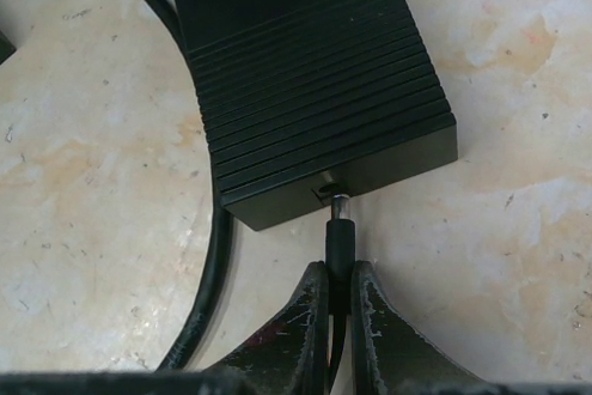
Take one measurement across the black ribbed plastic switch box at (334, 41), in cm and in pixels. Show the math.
Actual size ~ 6.5 cm
Edge pixels: (194, 74), (414, 23)
Apparent size = sqrt((414 - 194)**2 + (74 - 23)**2) = 226 px
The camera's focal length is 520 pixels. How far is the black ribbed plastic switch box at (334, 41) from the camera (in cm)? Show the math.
Distance from the camera = focal length * actual size / apparent size = 520 * 6.5 / 226 = 15.0 cm
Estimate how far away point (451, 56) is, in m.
0.17
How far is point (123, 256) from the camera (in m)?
0.17
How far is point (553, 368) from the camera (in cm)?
13.8
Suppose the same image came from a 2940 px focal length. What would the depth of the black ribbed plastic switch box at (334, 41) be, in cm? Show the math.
Distance from the camera = focal length * actual size / apparent size = 2940 * 6.5 / 226 = 84.6 cm
